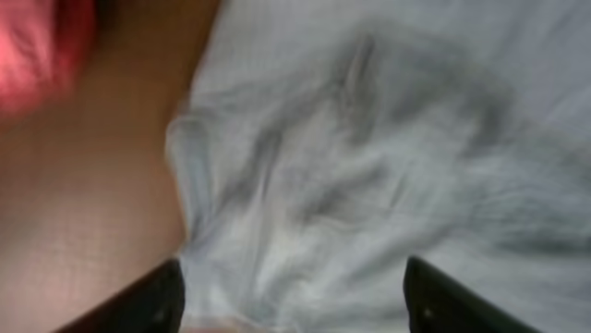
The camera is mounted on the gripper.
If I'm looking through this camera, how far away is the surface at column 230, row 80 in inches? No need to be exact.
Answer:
7 inches
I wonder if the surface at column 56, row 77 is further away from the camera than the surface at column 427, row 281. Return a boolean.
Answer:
true
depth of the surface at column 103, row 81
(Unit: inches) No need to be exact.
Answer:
8 inches
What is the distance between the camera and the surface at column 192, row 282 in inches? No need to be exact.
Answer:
9 inches
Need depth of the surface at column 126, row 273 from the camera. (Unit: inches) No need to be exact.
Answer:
9 inches
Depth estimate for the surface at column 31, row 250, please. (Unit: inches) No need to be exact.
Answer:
8 inches
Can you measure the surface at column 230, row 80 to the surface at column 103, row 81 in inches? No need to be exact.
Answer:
3 inches
